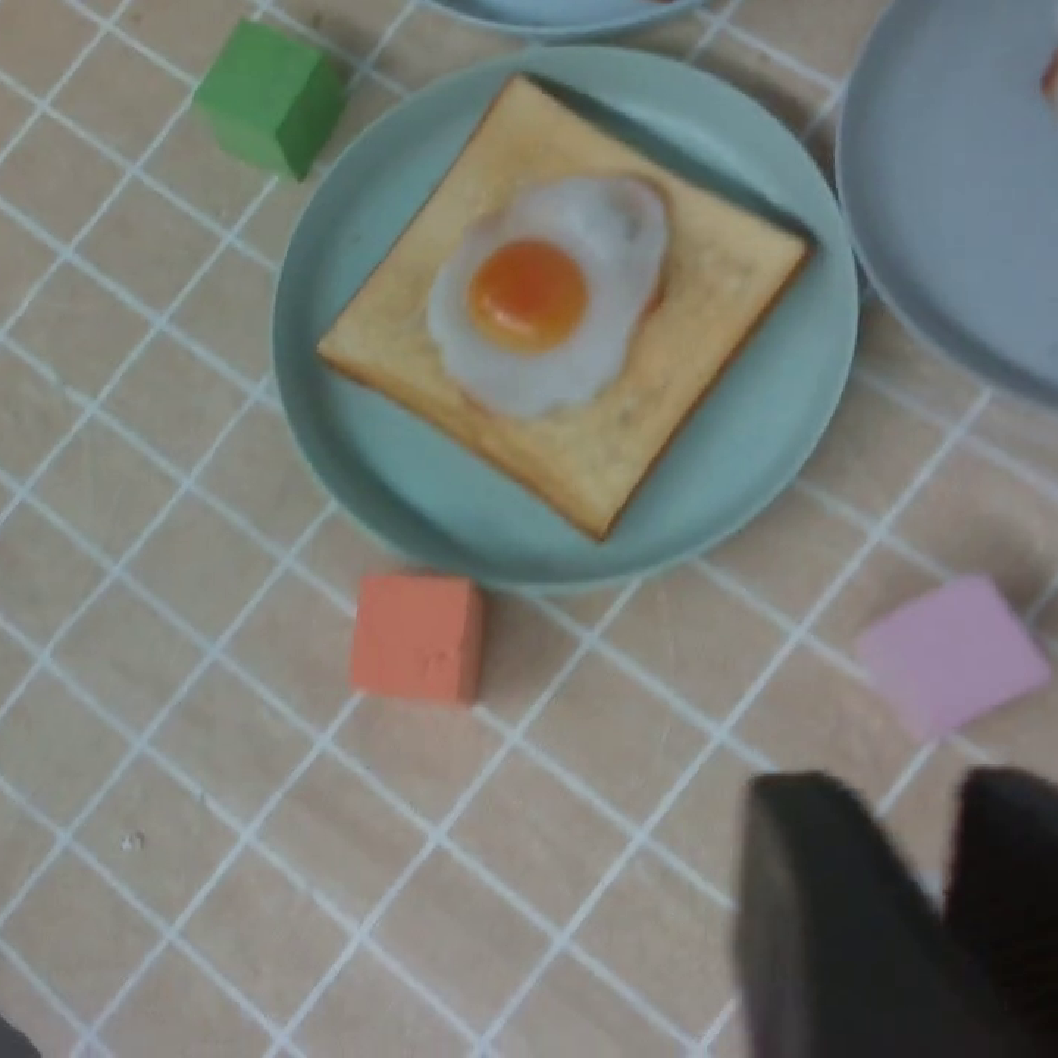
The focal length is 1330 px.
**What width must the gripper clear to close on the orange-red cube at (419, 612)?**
1.5 inches.

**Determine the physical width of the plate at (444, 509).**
7.3 inches.

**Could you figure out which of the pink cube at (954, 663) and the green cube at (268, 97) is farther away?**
The green cube.

